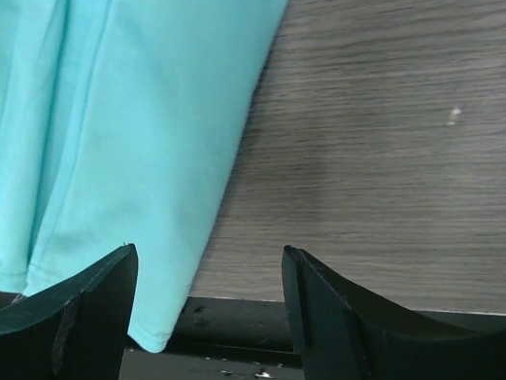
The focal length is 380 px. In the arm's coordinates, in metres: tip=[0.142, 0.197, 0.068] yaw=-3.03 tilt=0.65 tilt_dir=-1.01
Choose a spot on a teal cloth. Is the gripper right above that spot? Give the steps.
Teal cloth: at (76, 111)
Going straight down, the gripper lands at: (245, 217)
Offset right in the picture ≈ -0.092 m
Offset up in the picture ≈ 0.053 m
Picture right, in the arm's axes = (cos(yaw), sin(yaw)) = (cos(-3.03), sin(-3.03)) = (-0.994, -0.111)
Picture up, in the arm's axes = (-sin(yaw), cos(yaw)) = (0.111, -0.994)
Move = offset right * picture right + offset up * picture up = -0.092 * (-0.994, -0.111) + 0.053 * (0.111, -0.994) = (0.097, -0.042) m
Goal = tip + move = (0.142, 0.197) + (0.097, -0.042) = (0.239, 0.155) m
Distance to move = sqrt(0.097^2 + (-0.042)^2) = 0.106 m
Lined up (within 0.02 m)? 0.106 >= 0.02, so no
